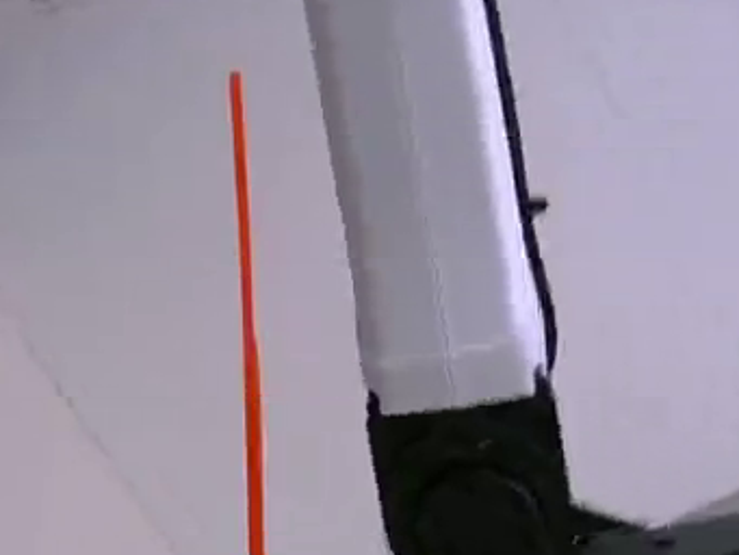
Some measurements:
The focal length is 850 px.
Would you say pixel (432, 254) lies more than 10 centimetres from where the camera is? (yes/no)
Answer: Yes.
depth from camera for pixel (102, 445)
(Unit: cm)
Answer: Approx. 86.1 centimetres.
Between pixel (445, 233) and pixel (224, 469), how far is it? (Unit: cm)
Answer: Approx. 66.2 centimetres.
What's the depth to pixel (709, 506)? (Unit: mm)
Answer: Approx. 880 millimetres.
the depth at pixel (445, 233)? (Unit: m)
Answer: Approx. 0.266 metres.
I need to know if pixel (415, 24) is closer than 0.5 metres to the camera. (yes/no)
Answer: Yes.
